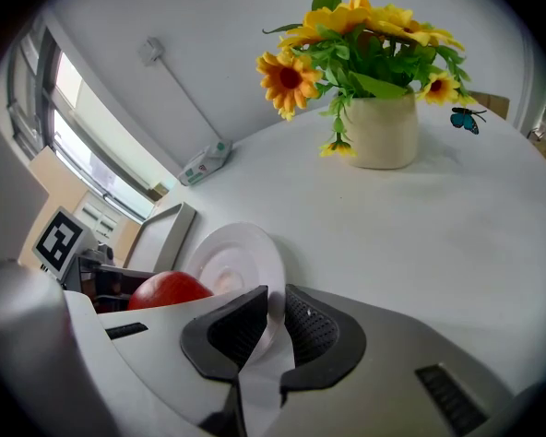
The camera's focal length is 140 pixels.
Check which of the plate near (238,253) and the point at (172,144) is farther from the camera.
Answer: point at (172,144)
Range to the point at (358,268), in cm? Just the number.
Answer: 9.4
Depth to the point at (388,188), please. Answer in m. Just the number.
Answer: 0.113
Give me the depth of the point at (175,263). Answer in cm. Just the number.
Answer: 21.3
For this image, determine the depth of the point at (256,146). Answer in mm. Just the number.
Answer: 319
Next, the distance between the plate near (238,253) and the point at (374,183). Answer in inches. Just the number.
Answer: 6.4
